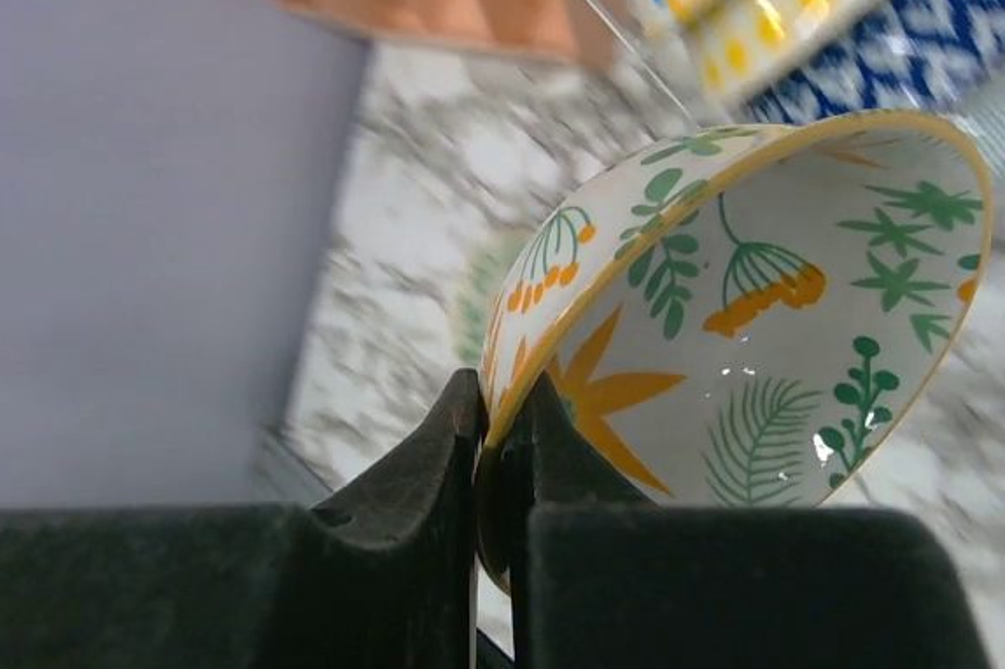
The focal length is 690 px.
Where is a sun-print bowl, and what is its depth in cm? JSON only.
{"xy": [736, 307], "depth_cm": 18.0}
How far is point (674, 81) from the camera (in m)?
0.446
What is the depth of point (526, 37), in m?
0.518
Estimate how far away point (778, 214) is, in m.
0.164
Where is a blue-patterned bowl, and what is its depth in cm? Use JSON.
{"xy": [958, 18], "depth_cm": 21.0}
